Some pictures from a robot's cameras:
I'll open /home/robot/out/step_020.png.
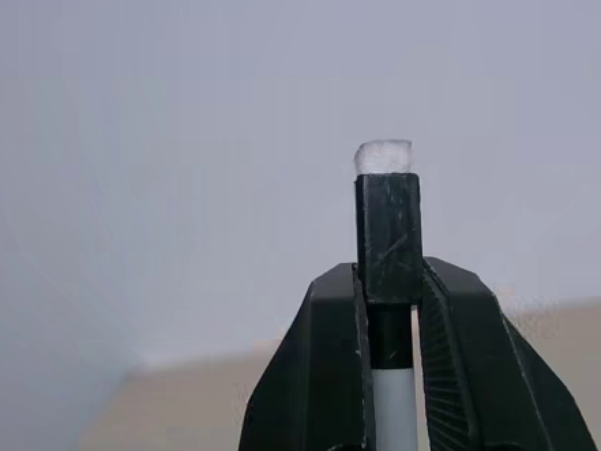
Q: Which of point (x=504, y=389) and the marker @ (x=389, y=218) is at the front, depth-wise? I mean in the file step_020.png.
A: point (x=504, y=389)
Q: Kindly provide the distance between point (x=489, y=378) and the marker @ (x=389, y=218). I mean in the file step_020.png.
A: 0.037 metres
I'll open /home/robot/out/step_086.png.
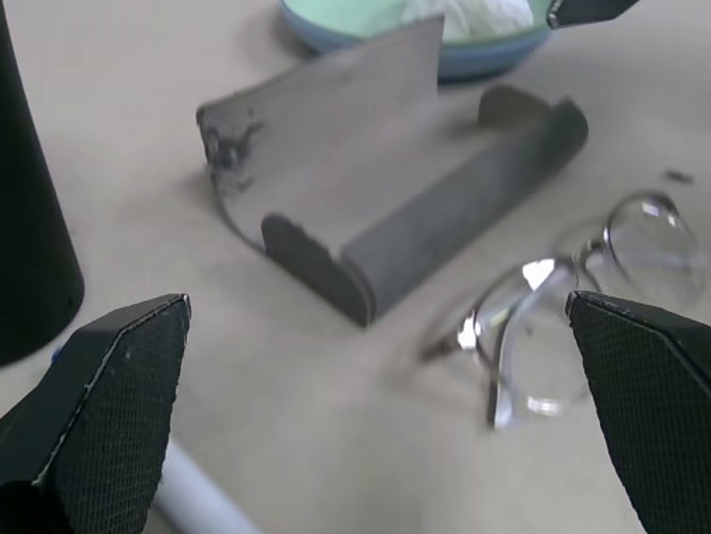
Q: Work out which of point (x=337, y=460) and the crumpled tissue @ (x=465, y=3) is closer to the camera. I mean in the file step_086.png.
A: point (x=337, y=460)
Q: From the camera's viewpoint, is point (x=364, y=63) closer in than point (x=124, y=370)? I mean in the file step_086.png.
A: nope
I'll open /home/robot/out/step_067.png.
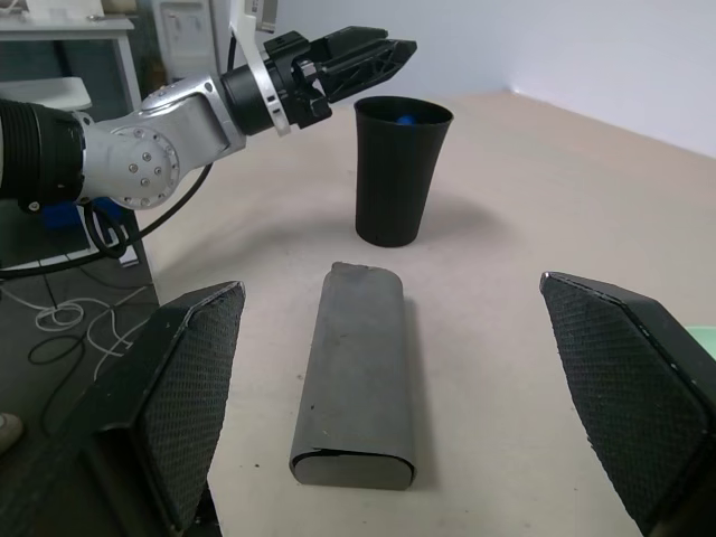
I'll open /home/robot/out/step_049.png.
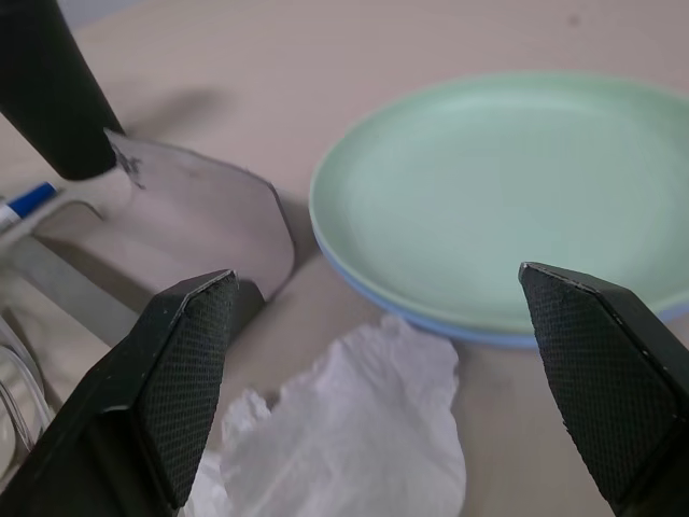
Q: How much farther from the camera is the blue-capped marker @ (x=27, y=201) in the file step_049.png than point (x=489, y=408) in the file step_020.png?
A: 0.255 metres
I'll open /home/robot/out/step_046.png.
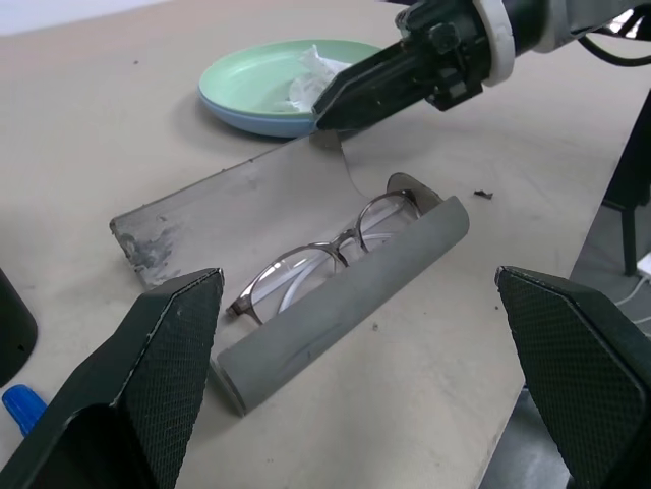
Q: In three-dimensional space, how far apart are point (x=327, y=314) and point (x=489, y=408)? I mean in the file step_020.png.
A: 0.026 metres
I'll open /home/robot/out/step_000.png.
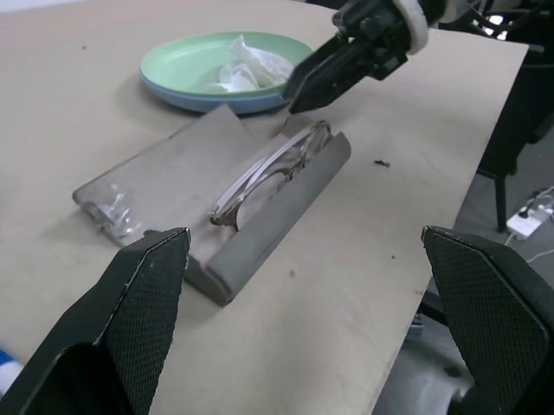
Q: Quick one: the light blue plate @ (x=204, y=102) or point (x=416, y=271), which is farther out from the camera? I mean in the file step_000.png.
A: the light blue plate @ (x=204, y=102)
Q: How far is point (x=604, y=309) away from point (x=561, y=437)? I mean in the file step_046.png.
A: 0.026 metres
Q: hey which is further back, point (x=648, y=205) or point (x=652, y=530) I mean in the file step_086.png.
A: point (x=648, y=205)
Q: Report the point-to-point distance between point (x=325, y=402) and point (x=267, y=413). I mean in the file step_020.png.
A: 0.008 metres
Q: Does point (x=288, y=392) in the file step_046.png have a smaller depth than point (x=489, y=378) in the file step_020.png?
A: nope
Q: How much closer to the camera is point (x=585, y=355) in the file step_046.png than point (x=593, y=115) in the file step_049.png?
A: 0.191 metres
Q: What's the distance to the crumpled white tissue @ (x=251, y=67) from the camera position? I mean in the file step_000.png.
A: 0.332 metres
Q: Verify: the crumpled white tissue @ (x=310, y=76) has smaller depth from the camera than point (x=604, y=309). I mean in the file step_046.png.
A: nope
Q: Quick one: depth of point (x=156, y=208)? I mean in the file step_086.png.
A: 0.236 metres
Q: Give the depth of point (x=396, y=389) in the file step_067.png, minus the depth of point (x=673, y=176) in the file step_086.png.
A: -0.041 metres
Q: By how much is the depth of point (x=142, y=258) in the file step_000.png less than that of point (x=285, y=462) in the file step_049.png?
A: 0.077 metres
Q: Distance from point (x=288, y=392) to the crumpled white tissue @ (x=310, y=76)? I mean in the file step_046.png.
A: 0.245 metres
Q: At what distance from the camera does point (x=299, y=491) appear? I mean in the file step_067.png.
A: 0.216 metres
